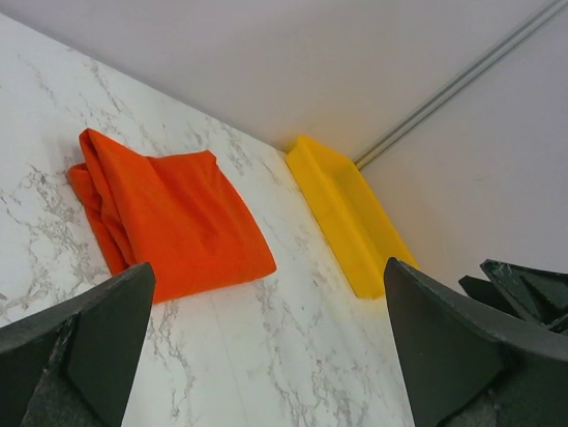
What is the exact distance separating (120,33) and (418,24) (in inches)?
20.76

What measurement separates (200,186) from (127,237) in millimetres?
138

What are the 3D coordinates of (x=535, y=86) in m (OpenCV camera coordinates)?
(0.517, -0.261, 0.848)

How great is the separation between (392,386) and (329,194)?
362 mm

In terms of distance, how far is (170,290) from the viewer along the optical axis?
394 millimetres

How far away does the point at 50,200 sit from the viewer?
0.39 m

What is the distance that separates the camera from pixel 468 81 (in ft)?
3.03

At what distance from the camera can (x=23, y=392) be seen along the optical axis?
69mm

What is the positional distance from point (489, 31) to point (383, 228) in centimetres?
46.7

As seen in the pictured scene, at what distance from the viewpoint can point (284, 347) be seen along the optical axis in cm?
51.4

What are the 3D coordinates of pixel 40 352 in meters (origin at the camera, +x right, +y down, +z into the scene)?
(-0.046, 0.027, 0.075)

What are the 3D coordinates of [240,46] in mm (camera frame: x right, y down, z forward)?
(-72, -275, 671)

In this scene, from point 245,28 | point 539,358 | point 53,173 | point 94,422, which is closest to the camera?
point 539,358

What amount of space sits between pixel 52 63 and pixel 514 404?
1.970 feet

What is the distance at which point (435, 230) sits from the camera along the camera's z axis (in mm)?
924

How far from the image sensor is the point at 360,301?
29.65 inches

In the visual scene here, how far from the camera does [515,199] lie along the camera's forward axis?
836 mm

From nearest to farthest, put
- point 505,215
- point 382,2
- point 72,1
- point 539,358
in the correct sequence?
point 539,358 < point 72,1 < point 382,2 < point 505,215

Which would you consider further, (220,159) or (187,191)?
(220,159)

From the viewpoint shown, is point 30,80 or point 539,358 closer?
point 539,358

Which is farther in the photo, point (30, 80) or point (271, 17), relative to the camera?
point (271, 17)

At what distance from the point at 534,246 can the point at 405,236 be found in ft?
0.86

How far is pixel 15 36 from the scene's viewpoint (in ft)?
1.61
